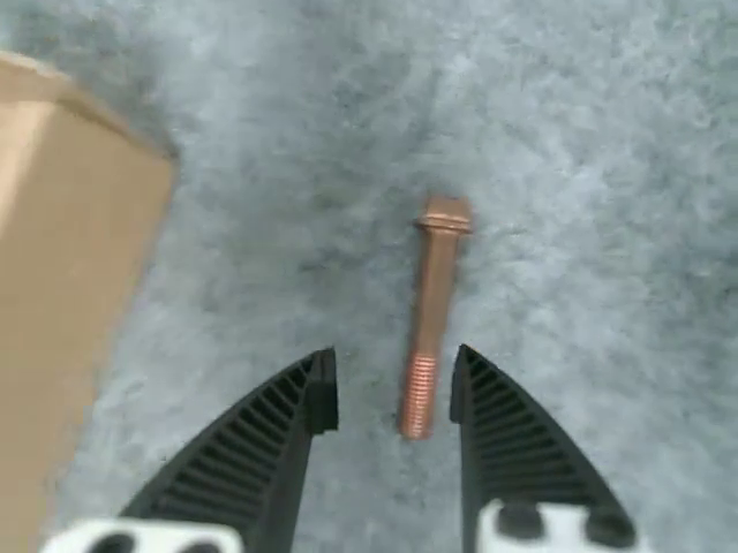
d(the bolt @ (436,312), the surface at (162,395)):
9.6 centimeters
Euclidean the surface at (183,78)–the surface at (260,136):
3.4 centimeters
the bolt @ (436,312) depth estimate:
16.0 centimeters
